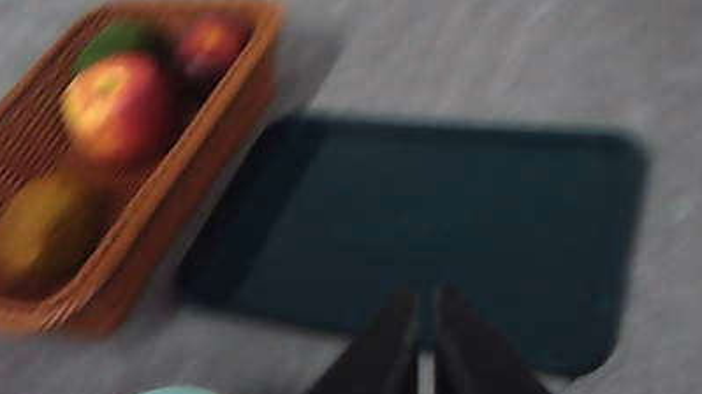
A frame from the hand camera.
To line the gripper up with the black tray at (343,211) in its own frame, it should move 1.9 inches left and 6.3 inches down.
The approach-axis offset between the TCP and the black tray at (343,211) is 13.3 inches.
